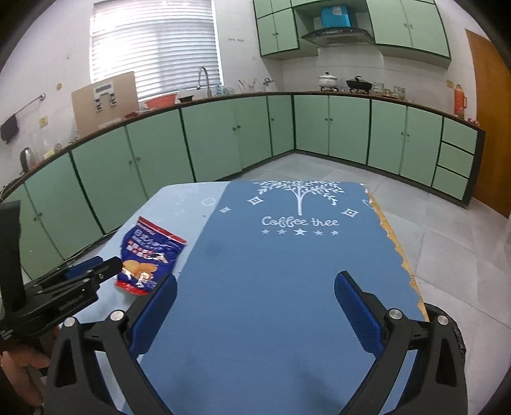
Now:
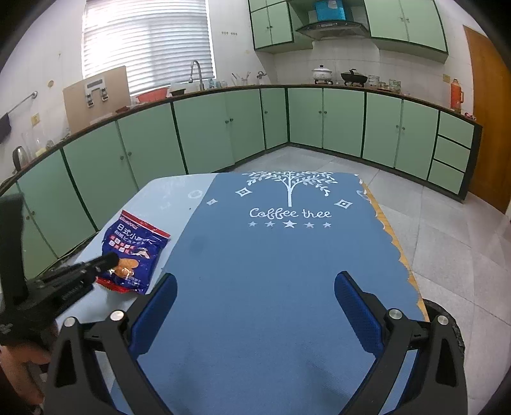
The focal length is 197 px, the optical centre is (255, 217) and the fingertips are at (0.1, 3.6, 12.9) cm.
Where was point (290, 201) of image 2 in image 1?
[300, 210]
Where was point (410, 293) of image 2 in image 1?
[411, 295]
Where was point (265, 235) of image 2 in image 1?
[275, 243]
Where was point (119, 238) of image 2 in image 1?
[137, 243]
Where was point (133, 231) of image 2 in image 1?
[150, 237]
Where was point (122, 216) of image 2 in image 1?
[139, 222]
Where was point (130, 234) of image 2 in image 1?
[147, 240]
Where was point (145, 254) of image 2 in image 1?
[163, 259]
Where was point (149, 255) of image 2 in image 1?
[167, 260]
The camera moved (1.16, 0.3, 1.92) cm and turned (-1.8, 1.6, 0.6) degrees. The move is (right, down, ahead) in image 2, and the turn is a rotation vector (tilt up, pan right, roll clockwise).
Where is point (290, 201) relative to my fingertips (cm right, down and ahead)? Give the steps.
Match in image 1: (300, 210)
Lens distortion: small
Without the rotation = (300, 210) rotated by (1.8, -1.6, -0.6) degrees = (294, 203)
Disparity in x = 294 - 290 = 4 px, too small to triangulate
Estimated depth ~ 33.6 cm
Right of the camera = (x - centre x) * depth / focal length = (290 - 255) * 33.6 / 197 = 6.0 cm
Down from the camera = (y - centre y) * depth / focal length = (201 - 217) * 33.6 / 197 = -2.7 cm
From the fingertips = (right, down, depth) - fingertips = (6.0, -2.7, 33.6) - (0.1, 3.6, 12.9) = (5.9, -6.3, 20.7) cm
Between the fingers? no
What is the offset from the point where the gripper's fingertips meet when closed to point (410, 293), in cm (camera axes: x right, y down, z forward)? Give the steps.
Match in image 1: (411, 295)
Lens distortion: too large to triangulate
Estimated depth ~ 16.6 cm
Right of the camera ~ 18.4 cm
Down from the camera ~ 9.0 cm
From the fingertips = (right, down, depth) - fingertips = (18.4, 9.0, 16.6) - (0.1, 3.6, 12.9) = (18.3, 5.4, 3.7) cm
Between the fingers? no
